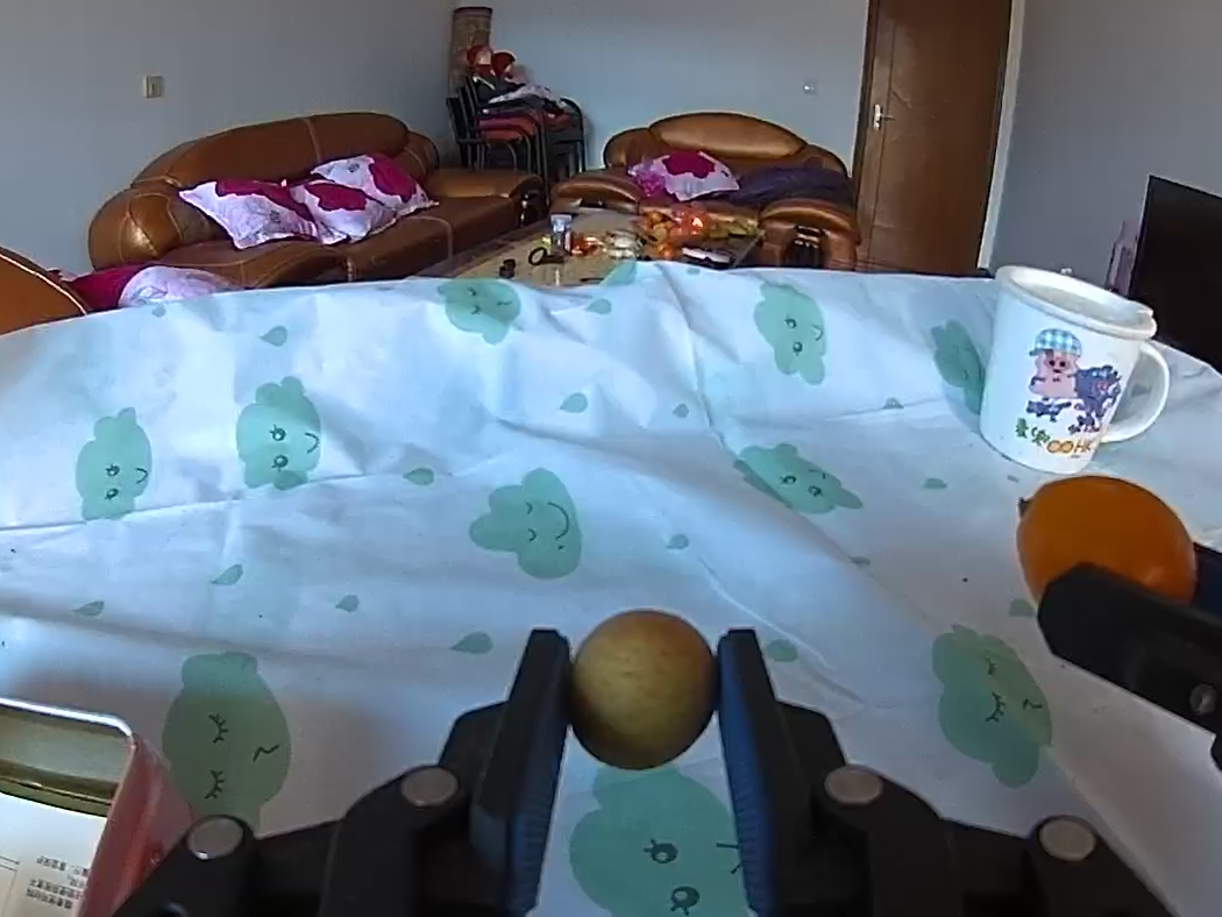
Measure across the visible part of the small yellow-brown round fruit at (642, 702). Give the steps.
Physical size ≈ 2.6 cm
Edges: (642, 610), (642, 768)
Size in pixels = 768 - 610 = 158 px
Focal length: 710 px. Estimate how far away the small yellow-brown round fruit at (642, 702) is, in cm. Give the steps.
Depth = focal length * physical size / size in pixels = 710 * 2.6 / 158 = 11.7 cm
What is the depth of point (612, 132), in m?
4.116
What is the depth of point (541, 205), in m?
3.561
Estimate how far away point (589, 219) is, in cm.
245.6
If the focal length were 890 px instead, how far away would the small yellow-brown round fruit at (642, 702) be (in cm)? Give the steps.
Depth = focal length * physical size / size in pixels = 890 * 2.6 / 158 = 14.6 cm
